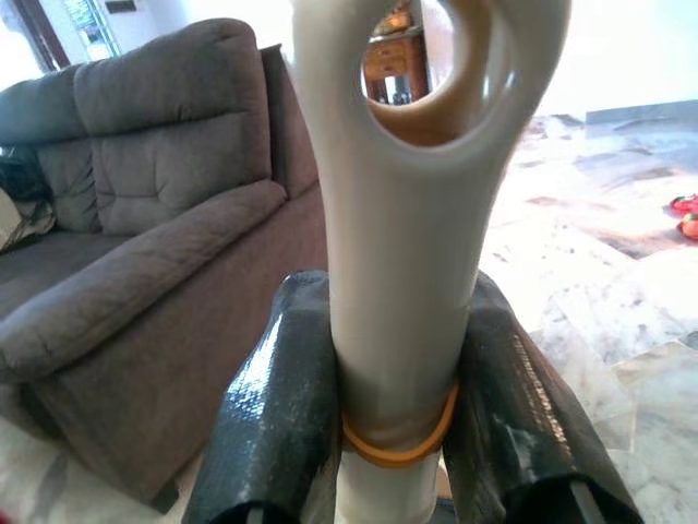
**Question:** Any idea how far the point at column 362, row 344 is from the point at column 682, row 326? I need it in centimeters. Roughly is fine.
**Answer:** 137cm

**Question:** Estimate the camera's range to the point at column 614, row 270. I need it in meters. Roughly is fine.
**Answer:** 1.40m

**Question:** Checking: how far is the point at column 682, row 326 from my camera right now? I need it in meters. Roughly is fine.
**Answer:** 1.14m

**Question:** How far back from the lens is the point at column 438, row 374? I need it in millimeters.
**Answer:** 65mm

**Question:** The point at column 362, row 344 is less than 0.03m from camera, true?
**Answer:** no

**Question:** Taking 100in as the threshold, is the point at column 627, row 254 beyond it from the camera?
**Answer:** no

